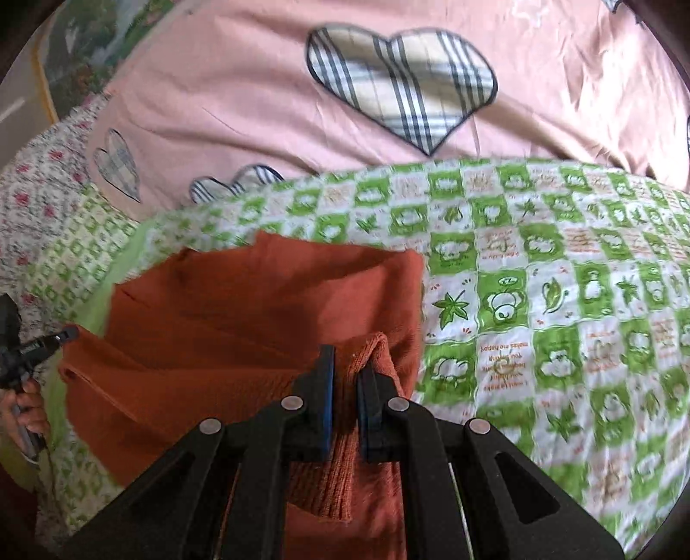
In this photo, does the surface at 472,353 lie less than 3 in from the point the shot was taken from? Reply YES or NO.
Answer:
NO
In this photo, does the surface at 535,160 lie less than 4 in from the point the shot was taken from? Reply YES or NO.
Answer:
NO
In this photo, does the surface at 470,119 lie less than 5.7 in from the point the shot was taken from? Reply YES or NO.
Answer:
NO
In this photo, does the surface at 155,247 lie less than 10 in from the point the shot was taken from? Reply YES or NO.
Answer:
NO
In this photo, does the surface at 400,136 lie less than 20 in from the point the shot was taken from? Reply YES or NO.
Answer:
YES
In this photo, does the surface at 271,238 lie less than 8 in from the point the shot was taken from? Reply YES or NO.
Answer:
NO
